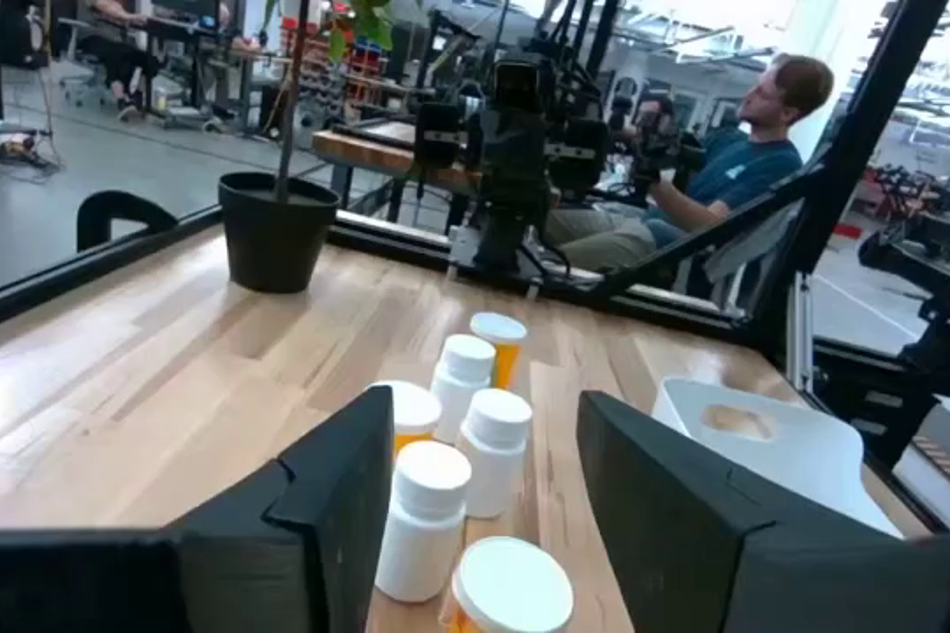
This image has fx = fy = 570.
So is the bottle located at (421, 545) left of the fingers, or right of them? left
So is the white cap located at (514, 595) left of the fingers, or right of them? right
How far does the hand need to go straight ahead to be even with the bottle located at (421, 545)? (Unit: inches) 4.6
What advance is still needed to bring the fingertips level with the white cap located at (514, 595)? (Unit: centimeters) 6.7
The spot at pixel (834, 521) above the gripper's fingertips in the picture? no
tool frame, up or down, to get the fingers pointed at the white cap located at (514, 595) down
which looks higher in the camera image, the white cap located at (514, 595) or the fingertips the fingertips
